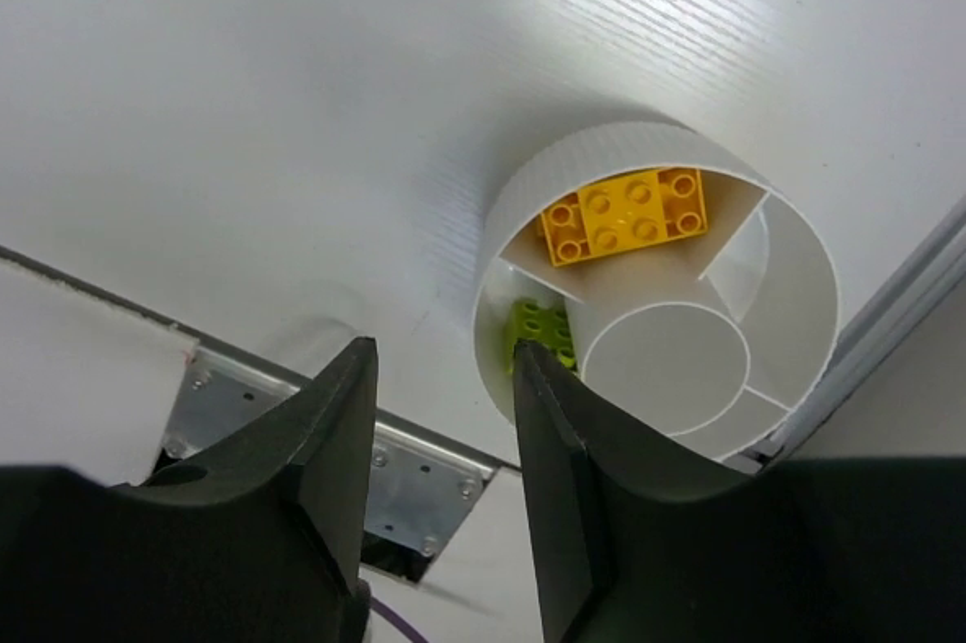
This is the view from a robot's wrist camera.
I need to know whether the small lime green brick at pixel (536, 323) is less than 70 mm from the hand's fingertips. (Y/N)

N

